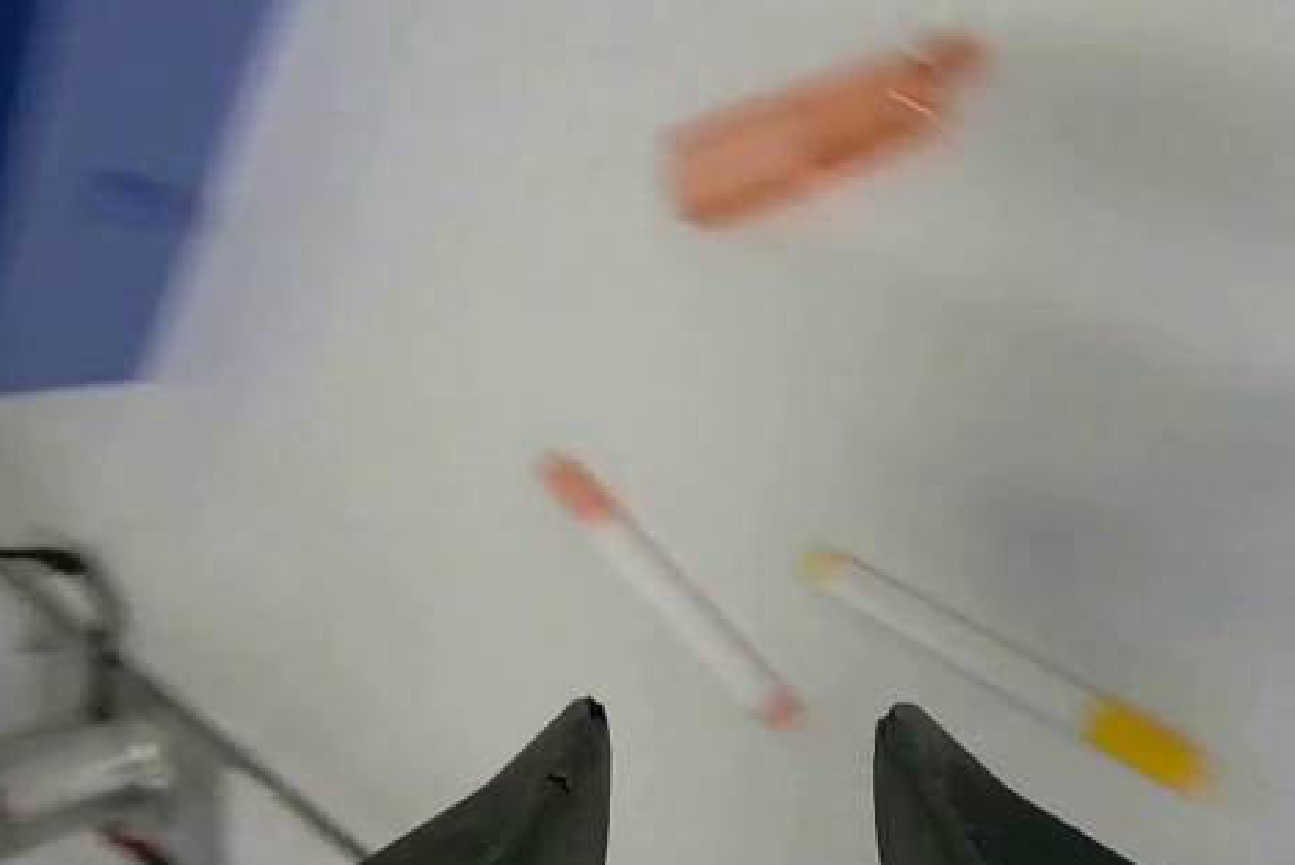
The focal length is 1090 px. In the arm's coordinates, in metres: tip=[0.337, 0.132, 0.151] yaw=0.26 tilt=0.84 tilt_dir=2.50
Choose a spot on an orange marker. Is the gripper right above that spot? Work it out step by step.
Orange marker: at (757, 153)
Going straight down, the gripper lands at: (1106, 528)
Gap right in the image: about -0.100 m
Gap up in the image: about 0.097 m
Image right, in the arm's axes = (cos(yaw), sin(yaw)) = (cos(0.26), sin(0.26)) = (0.966, 0.257)
Image up, in the arm's axes = (-sin(yaw), cos(yaw)) = (-0.257, 0.966)
Move = gap right * image right + gap up * image up = -0.100 * (0.966, 0.257) + 0.097 * (-0.257, 0.966) = (-0.122, 0.068) m
New position = tip + move = (0.337, 0.132) + (-0.122, 0.068) = (0.215, 0.200) m
Distance to move = sqrt((-0.122)^2 + 0.068^2) = 0.140 m
Lined up (within 0.02 m)? 0.140 >= 0.02, so no
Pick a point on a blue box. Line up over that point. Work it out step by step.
Blue box: at (75, 26)
Going straight down, the gripper lands at: (1106, 528)
Gap right in the image: about -0.344 m
Gap up in the image: about 0.151 m
Image right, in the arm's axes = (cos(yaw), sin(yaw)) = (cos(0.26), sin(0.26)) = (0.966, 0.257)
Image up, in the arm's axes = (-sin(yaw), cos(yaw)) = (-0.257, 0.966)
Move = gap right * image right + gap up * image up = -0.344 * (0.966, 0.257) + 0.151 * (-0.257, 0.966) = (-0.371, 0.057) m
New position = tip + move = (0.337, 0.132) + (-0.371, 0.057) = (-0.034, 0.189) m
Distance to move = sqrt((-0.371)^2 + 0.057^2) = 0.375 m
Lined up before the move (within 0.02 m)? 0.375 >= 0.02, so no
